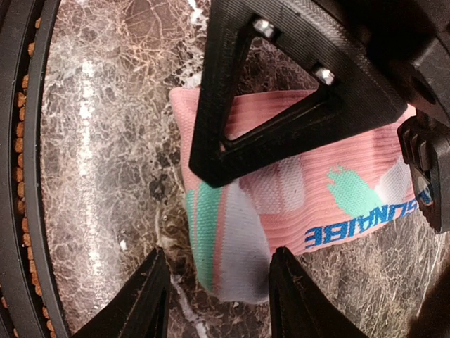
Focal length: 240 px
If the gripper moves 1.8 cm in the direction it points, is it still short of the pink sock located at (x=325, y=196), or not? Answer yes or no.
Yes.
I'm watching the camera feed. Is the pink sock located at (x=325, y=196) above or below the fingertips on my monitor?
Above.
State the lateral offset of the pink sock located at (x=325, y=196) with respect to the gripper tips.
5.4 cm right.
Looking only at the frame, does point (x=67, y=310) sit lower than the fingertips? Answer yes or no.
Yes.
